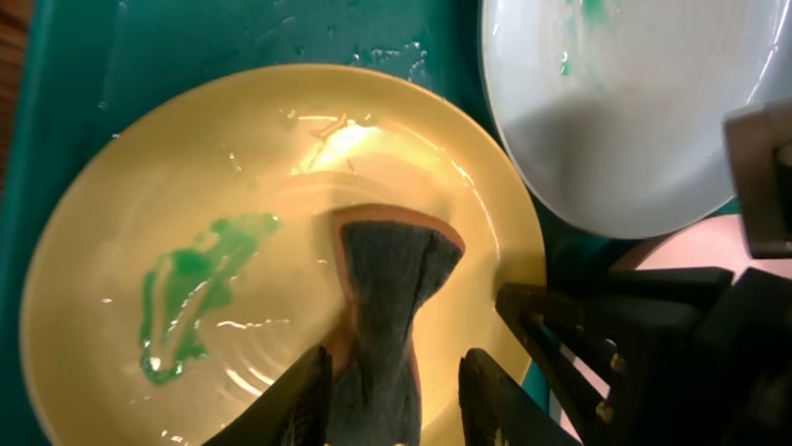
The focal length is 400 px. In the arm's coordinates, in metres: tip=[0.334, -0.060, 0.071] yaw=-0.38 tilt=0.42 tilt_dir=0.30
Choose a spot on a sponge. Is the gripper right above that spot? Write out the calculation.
Sponge: at (386, 291)
Where the gripper would land: (347, 291)
Offset right in the image ≈ 0.013 m
Offset up in the image ≈ 0.001 m
Image right, in the arm's axes = (cos(yaw), sin(yaw)) = (cos(-0.38), sin(-0.38)) = (0.929, -0.371)
Image up, in the arm's axes = (-sin(yaw), cos(yaw)) = (0.371, 0.929)
Move = offset right × image right + offset up × image up = 0.013 × (0.929, -0.371) + 0.001 × (0.371, 0.929) = (0.012, -0.004) m
Target = tip + move = (0.334, -0.060) + (0.012, -0.004) = (0.346, -0.064) m
Distance to move = √(0.012² + (-0.004)²) = 0.013 m
Lined up (within 0.02 m)? 0.013 < 0.02, so yes
